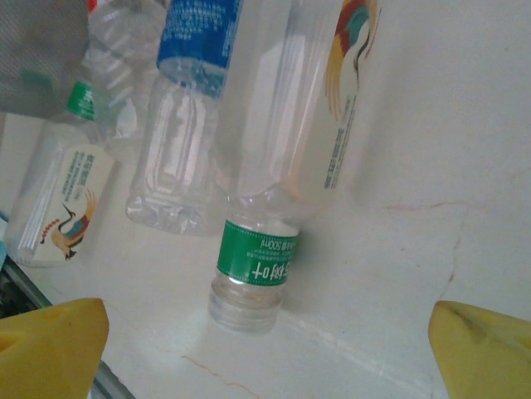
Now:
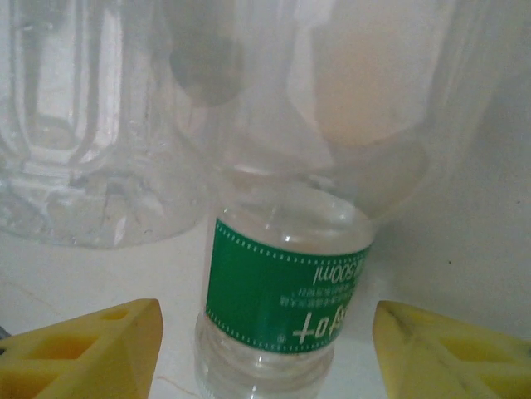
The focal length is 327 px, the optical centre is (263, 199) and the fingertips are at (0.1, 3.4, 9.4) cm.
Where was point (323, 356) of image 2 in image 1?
[270, 292]
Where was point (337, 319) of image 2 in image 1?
[274, 272]
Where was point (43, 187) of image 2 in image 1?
[158, 203]
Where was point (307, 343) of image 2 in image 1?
[258, 279]
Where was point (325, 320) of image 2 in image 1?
[267, 268]
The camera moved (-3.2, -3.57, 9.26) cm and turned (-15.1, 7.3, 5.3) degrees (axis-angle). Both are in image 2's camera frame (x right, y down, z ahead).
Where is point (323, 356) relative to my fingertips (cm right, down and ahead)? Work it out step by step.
In image 1: (270, 292)
Lens distortion: small
With the camera's turn undone = (270, 292) rotated by (15.1, -7.3, -5.3) degrees = (233, 205)
Shift in y = 205 - 356 = -151 px
Pixels from centre = 205 - 199 = 6 px
Depth = (focal length * move down - pixels from centre * move ahead) / shift = (327 * (-3.57) - 6 * 9.26) / (-151) = (-1167.39 - 55.56) / (-151) = -1222.95 / (-151) = 8.1 cm
Right of the camera = (x - centre x) * depth / focal length = (323 - 263) * 8.1 / 327 = 1.5 cm
Down from the camera = (y - centre y) * depth / focal length = (356 - 199) * 8.1 / 327 = 3.9 cm
Offset = (right, down, depth) - fingertips = (1.5, 3.9, 8.1) - (0.1, 3.4, 9.4) = (1.4, 0.5, -1.3) cm
Between the fingers? yes
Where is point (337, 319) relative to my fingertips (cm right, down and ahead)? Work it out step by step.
In image 1: (274, 272)
Lens distortion: small
With the camera's turn undone = (274, 272) rotated by (15.1, -7.3, -5.3) degrees = (235, 185)
Shift in y = 185 - 319 = -134 px
Pixels from centre = 185 - 199 = -14 px
Depth = (focal length * move down - pixels from centre * move ahead) / shift = (327 * (-3.57) - (-14) * 9.26) / (-134) = (-1167.39 - (-129.64)) / (-134) = -1037.75 / (-134) = 7.7 cm
Right of the camera = (x - centre x) * depth / focal length = (337 - 263) * 7.7 / 327 = 1.7 cm
Down from the camera = (y - centre y) * depth / focal length = (319 - 199) * 7.7 / 327 = 2.8 cm
Offset = (right, down, depth) - fingertips = (1.7, 2.8, 7.7) - (0.1, 3.4, 9.4) = (1.6, -0.6, -1.7) cm
Between the fingers? maybe
